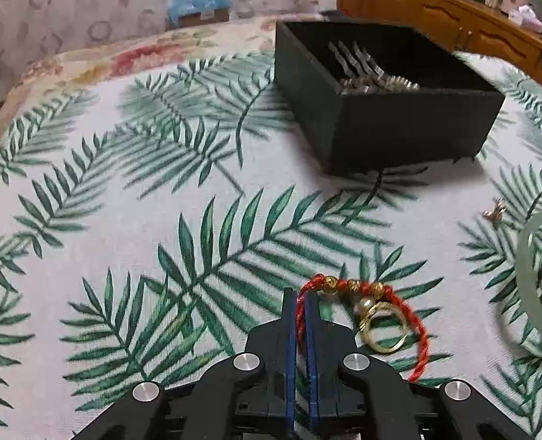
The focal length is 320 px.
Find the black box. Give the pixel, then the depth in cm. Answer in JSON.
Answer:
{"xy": [384, 118], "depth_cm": 15.8}

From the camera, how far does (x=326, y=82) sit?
15.5 centimetres

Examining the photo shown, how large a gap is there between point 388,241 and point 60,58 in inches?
54.83

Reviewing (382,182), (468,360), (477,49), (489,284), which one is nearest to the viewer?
(468,360)

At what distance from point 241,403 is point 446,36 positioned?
5.630 feet

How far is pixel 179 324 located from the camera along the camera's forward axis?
13.1 cm

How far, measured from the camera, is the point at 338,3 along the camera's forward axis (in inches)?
74.87

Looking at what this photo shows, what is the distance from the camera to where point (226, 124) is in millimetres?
220

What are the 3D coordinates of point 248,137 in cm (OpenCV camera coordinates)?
(-1.5, -5.5, 21.1)

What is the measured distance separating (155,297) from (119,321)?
0.021 meters

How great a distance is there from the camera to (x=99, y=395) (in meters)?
0.108

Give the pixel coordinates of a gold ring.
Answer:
(380, 333)

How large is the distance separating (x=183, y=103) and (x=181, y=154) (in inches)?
2.59

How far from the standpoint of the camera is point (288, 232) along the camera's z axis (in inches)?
6.37

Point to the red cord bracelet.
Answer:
(411, 323)

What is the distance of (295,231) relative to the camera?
16.2 centimetres

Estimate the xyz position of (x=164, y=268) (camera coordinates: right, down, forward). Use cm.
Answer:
(-5.1, 2.3, 14.8)

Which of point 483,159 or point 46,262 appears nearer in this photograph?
point 46,262

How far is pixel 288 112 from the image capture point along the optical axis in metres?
0.230

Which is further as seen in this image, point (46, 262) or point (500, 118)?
point (500, 118)
